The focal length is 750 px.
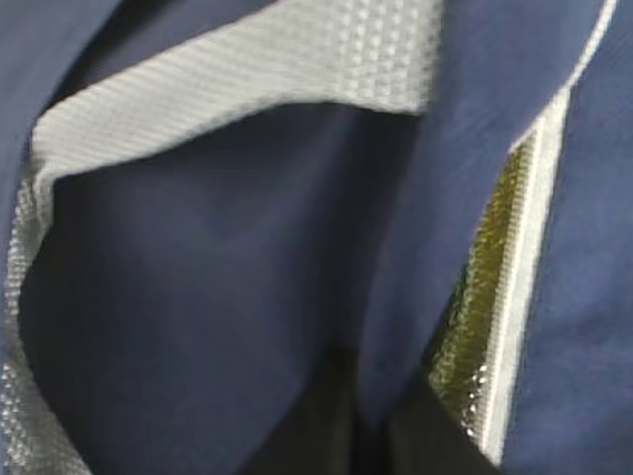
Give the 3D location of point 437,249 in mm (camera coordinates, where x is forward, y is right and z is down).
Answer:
(97, 16, 2)

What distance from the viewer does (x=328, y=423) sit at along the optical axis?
0.300 ft

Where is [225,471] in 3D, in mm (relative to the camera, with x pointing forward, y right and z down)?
(129, -15, 39)

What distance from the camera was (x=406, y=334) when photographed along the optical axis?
0.320ft

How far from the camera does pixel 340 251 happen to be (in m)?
0.116

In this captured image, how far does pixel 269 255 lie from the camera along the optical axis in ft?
0.393

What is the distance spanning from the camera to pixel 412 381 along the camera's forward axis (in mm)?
103

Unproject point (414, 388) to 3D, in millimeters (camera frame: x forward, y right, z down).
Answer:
(102, 13, 20)

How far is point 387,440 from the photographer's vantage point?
0.092 m

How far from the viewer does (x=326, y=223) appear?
11.6cm

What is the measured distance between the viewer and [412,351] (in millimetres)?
100

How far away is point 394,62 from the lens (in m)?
0.097
